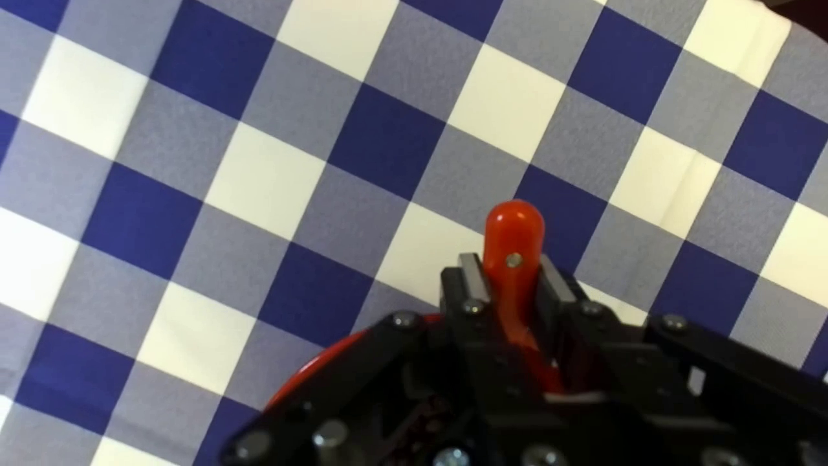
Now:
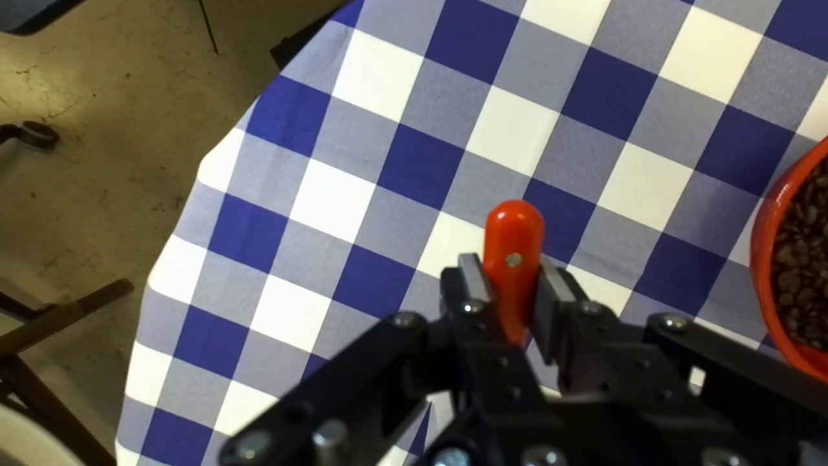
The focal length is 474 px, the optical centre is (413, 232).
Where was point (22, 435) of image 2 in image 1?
out of view
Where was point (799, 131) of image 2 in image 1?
[381, 276]
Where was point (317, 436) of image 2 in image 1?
on the gripper
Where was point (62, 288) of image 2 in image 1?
out of view
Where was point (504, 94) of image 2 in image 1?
[3, 214]
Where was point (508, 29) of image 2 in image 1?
[5, 132]
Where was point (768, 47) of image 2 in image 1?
[335, 177]
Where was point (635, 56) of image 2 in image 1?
[174, 177]
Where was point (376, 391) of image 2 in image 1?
on the gripper
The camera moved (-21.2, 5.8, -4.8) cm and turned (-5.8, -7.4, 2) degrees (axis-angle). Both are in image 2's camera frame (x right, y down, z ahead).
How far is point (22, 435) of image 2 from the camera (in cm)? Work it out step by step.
Match in image 1: out of view, so can't triangulate
Estimated depth ≈ 72.6 cm
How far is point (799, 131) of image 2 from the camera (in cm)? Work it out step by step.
Match in image 1: (381, 276)
Lens distortion: small
Without the rotation = (381, 276) rotated by (5.8, 7.4, -2) degrees = (443, 228)
Parallax in x = 443 − 799 = -356 px
Pixels from centre = 443 − 413 = 30 px
Depth = (focal length × move right − pixels from centre × move ahead) / parallax = (474 × (-21.2) − 30 × (-4.8)) / (-356) = (-10048.8 − (-144)) / (-356) = -9904.8 / (-356) = 27.8 cm
